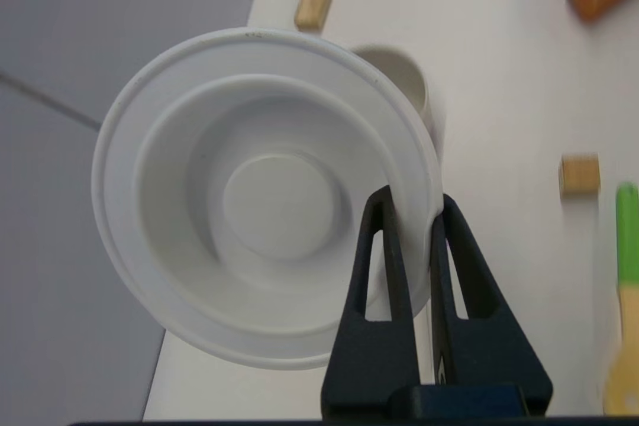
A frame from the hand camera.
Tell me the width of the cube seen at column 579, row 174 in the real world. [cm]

3 cm

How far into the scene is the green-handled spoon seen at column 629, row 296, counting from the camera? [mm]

276 mm

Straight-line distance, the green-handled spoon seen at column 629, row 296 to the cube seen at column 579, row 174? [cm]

10 cm

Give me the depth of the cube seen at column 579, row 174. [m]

0.31 m

